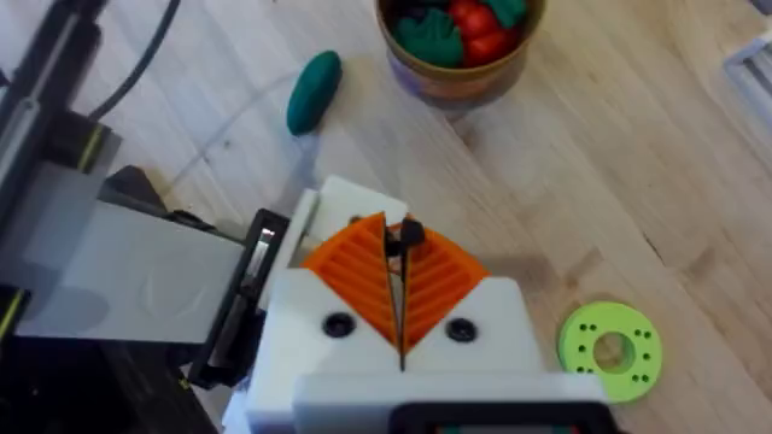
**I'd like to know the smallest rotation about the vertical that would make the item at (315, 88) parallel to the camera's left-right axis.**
65°

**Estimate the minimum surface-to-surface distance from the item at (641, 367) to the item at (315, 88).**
300 millimeters

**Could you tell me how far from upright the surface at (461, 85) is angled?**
6°

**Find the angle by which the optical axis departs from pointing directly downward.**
6°

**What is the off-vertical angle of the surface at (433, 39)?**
80°

